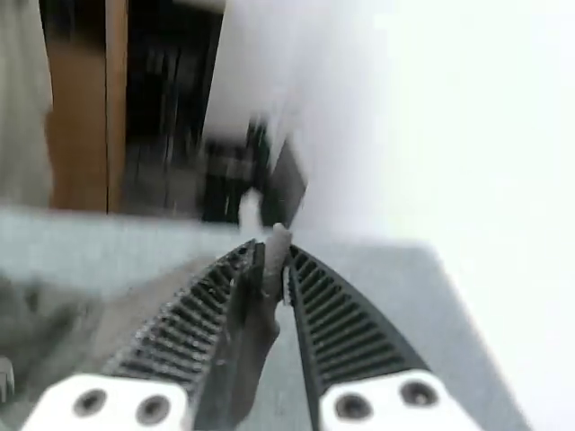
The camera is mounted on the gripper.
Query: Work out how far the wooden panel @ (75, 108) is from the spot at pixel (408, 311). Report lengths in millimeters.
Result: Roughly 927 mm.
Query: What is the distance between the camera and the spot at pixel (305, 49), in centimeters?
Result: Its depth is about 124 cm.
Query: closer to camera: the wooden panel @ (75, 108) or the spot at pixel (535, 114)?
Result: The spot at pixel (535, 114) sits closer.
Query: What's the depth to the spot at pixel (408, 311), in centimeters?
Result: Roughly 58 cm from the viewpoint.
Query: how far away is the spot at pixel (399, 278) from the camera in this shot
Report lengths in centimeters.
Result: About 63 cm.
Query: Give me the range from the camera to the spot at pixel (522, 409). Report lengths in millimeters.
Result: Approximately 520 mm.
